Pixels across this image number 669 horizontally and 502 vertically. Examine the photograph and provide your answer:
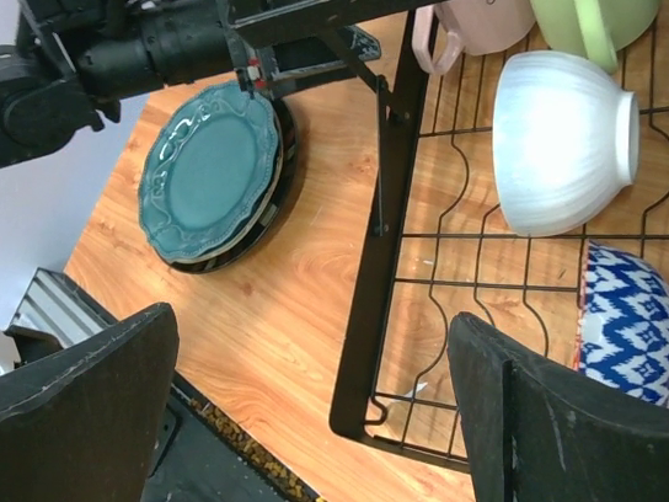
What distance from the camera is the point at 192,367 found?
0.553 meters

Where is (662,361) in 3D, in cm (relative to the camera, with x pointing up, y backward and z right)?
(-5.1, -24.2, 15.1)

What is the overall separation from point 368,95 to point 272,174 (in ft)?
0.411

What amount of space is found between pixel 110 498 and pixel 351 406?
0.314m

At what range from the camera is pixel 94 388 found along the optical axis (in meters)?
0.097

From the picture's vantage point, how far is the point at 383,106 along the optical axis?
0.400 meters

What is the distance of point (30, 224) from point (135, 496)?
75.4 centimetres

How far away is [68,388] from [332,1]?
0.196 metres

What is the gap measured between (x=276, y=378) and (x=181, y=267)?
16.8 centimetres

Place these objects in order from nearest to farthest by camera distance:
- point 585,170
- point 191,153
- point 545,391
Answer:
point 545,391
point 585,170
point 191,153

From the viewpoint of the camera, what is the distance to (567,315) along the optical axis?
0.367 meters

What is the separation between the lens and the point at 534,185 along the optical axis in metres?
0.300

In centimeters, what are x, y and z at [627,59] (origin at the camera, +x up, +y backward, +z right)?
(14.4, -39.7, 22.2)

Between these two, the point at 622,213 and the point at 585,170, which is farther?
the point at 622,213

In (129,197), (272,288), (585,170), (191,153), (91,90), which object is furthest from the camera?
(129,197)

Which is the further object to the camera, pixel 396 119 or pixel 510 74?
pixel 396 119

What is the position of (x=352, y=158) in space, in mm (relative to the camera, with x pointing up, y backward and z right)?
(91, -517, 18)

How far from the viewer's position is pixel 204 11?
0.355 metres

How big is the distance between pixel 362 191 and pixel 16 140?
11.11 inches

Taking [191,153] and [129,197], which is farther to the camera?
[129,197]

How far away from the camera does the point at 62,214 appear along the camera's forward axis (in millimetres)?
778

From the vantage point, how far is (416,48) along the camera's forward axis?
412 millimetres

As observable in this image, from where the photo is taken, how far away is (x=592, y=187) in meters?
0.297
